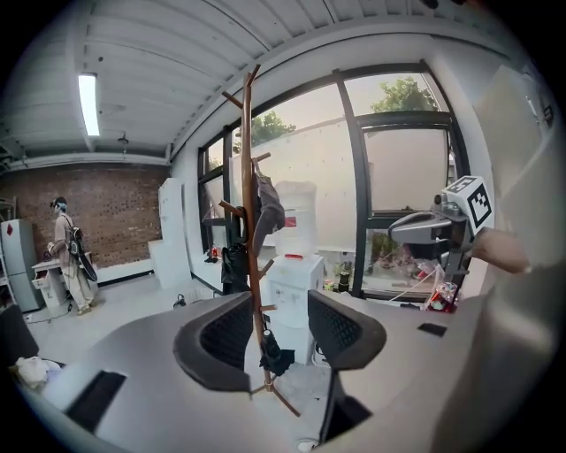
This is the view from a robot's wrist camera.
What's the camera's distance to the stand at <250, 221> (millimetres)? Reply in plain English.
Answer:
Around 397 millimetres.
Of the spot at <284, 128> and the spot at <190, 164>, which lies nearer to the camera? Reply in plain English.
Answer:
Pretty sure it's the spot at <284, 128>.
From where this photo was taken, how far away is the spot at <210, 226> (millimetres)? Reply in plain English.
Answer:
It's roughly 2517 millimetres from the lens.
